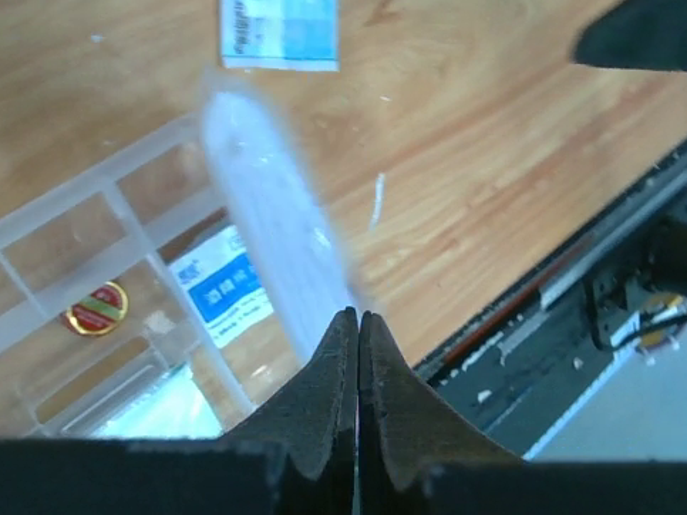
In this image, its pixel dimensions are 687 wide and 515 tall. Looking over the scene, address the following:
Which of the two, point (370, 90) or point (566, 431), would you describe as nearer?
point (370, 90)

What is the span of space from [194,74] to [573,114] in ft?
0.920

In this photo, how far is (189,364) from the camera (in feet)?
0.921

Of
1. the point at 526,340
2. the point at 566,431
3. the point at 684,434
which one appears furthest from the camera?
the point at 684,434

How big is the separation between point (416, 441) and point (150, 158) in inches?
8.50

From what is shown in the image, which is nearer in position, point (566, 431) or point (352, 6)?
point (352, 6)

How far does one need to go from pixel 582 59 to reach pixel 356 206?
14.4 centimetres

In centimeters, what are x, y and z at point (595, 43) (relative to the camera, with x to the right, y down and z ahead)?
(9.0, -7.7, 21.5)

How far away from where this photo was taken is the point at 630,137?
1.566ft

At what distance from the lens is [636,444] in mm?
604

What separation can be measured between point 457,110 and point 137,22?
0.618ft

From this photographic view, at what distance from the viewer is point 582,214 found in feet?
1.512

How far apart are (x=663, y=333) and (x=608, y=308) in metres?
0.124

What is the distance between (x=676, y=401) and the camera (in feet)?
2.101

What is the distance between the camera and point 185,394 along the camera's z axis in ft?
0.940

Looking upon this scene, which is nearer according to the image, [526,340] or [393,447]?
[393,447]

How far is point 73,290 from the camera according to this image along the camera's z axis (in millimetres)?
247

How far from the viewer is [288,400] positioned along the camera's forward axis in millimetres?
90

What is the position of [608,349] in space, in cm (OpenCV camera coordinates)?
(22.5, 7.8, 51.4)

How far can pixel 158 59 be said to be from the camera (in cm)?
25.3

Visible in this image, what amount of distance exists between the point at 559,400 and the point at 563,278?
0.340 feet

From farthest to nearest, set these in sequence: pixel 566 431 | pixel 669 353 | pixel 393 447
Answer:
pixel 669 353, pixel 566 431, pixel 393 447

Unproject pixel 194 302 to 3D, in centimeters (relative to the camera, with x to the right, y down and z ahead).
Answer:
(-6.5, 2.0, 27.1)
